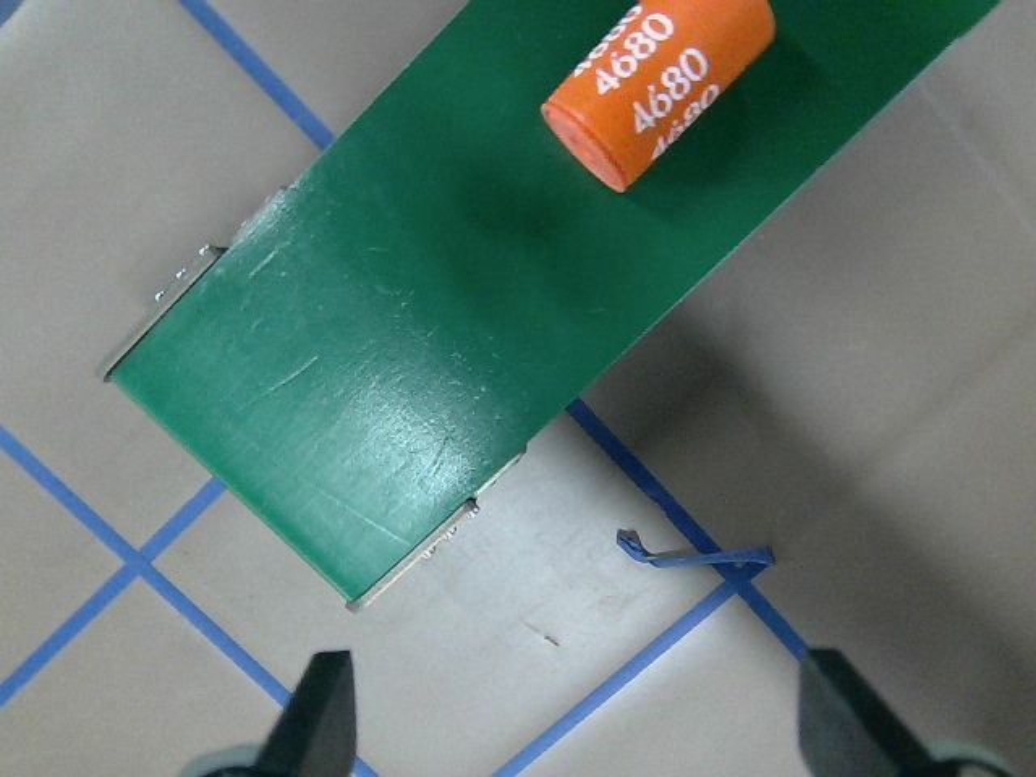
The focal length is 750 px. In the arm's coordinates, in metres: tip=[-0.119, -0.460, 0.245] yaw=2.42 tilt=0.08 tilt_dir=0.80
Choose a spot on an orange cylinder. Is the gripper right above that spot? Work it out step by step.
Orange cylinder: pixel (670, 55)
Spot straight below the gripper: (546, 412)
Gap right in the picture: about 0.040 m
Gap up in the picture: about 0.155 m
Picture right, in the arm's axes = (cos(yaw), sin(yaw)) = (cos(2.42), sin(2.42)) = (-0.751, 0.661)
Picture up, in the arm's axes = (-sin(yaw), cos(yaw)) = (-0.661, -0.751)
Move = gap right * picture right + gap up * picture up = 0.040 * (-0.751, 0.661) + 0.155 * (-0.661, -0.751) = (-0.132, -0.090) m
New position = tip + move = (-0.119, -0.460) + (-0.132, -0.090) = (-0.251, -0.550) m
Distance to move = sqrt((-0.132)^2 + (-0.090)^2) = 0.160 m
Lined up (within 0.02 m)? 0.160 >= 0.02, so no
